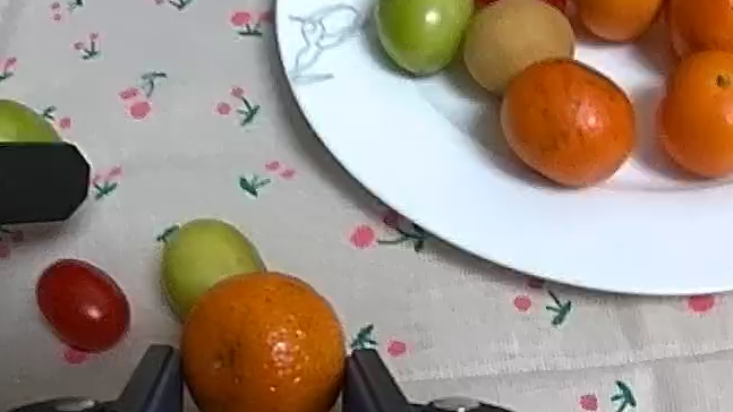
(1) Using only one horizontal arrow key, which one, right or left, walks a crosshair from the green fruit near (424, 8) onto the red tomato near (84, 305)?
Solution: left
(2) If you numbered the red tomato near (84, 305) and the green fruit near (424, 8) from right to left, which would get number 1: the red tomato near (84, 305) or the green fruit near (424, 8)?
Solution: the green fruit
